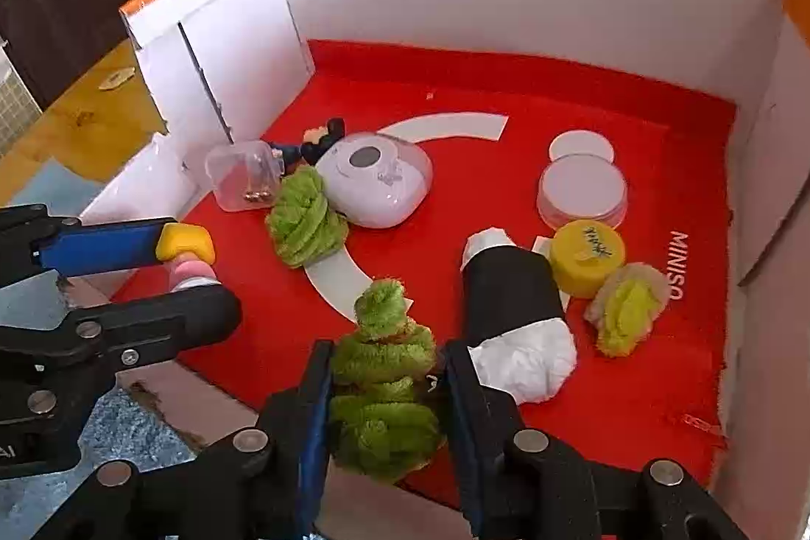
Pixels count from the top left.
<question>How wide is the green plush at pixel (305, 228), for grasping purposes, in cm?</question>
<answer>The real-world width of the green plush at pixel (305, 228) is close to 2.6 cm.</answer>
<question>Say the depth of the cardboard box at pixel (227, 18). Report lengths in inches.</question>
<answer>From the lens, the cardboard box at pixel (227, 18) is about 8.6 in away.</answer>
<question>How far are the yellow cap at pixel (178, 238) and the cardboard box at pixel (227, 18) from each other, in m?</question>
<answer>Between the yellow cap at pixel (178, 238) and the cardboard box at pixel (227, 18), the distance is 0.140 m.</answer>
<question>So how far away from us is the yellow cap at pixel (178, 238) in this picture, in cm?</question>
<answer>From where the picture was taken, the yellow cap at pixel (178, 238) is about 14.9 cm away.</answer>
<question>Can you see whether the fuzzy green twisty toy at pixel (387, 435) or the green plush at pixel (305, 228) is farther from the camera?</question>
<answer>Of the pair the fuzzy green twisty toy at pixel (387, 435) and the green plush at pixel (305, 228), the one farther out is the green plush.</answer>
